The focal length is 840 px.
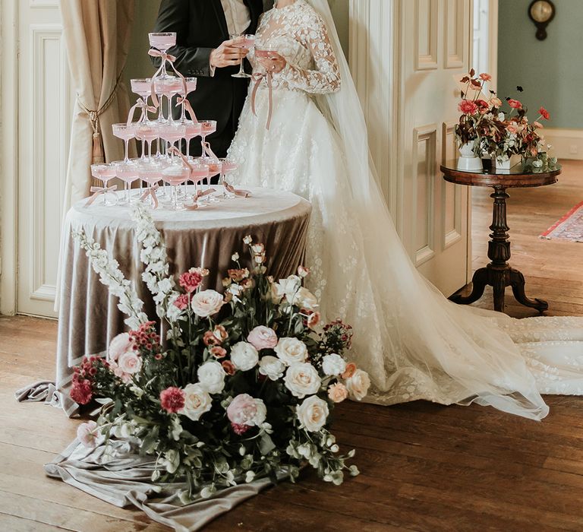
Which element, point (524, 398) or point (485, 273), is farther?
point (485, 273)

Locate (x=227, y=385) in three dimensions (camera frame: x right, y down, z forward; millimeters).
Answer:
(-197, 367, 2582)

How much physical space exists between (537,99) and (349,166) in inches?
312

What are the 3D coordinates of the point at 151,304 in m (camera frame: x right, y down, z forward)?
(-0.47, 0.13, 2.83)

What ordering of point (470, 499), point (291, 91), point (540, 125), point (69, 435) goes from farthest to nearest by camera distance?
point (540, 125), point (291, 91), point (69, 435), point (470, 499)

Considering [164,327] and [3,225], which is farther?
[3,225]

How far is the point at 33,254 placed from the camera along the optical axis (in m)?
4.37

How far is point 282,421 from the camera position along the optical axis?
2.61 m

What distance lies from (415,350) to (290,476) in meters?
1.15

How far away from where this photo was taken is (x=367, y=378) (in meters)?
2.55

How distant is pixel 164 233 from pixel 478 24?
817cm

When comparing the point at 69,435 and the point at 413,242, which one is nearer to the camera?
the point at 69,435

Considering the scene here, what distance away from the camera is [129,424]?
252 cm

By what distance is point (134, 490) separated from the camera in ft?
8.21

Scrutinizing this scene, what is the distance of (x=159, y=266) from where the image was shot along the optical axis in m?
2.58

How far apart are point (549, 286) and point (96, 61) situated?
296 centimetres

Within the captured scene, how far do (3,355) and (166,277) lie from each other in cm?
151

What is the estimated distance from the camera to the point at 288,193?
10.7ft

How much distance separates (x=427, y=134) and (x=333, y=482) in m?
2.31

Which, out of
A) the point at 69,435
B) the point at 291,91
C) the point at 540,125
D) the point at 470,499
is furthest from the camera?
the point at 540,125

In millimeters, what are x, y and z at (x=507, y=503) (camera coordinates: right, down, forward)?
(627, 689, 2441)

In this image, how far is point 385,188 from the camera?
3.96m

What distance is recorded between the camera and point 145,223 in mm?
2568
